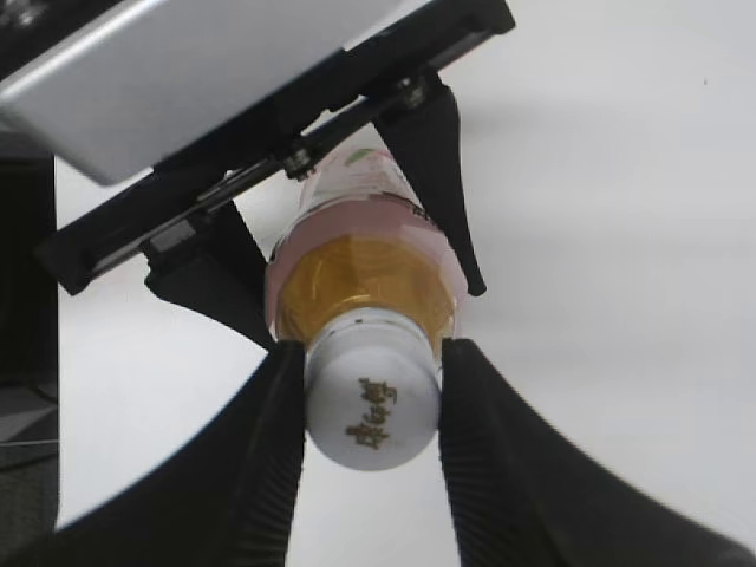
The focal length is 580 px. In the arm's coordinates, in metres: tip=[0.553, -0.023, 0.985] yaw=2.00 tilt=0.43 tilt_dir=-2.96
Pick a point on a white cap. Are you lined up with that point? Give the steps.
White cap: pixel (372, 405)
Where the gripper would land: (375, 384)
Gap right in the picture: about -0.002 m
Gap up in the picture: about -0.001 m
Picture right, in the arm's axes = (cos(yaw), sin(yaw)) = (cos(2.00), sin(2.00)) = (-0.416, 0.909)
Picture up, in the arm's axes = (-sin(yaw), cos(yaw)) = (-0.909, -0.416)
Move = gap right * picture right + gap up * picture up = -0.002 * (-0.416, 0.909) + (-0.001) * (-0.909, -0.416) = (0.002, -0.001) m
Target = tip + move = (0.553, -0.023) + (0.002, -0.001) = (0.555, -0.024) m
Length of the move = sqrt(0.002^2 + (-0.001)^2) = 0.002 m
Lined up (within 0.02 m)? 0.002 < 0.02, so yes
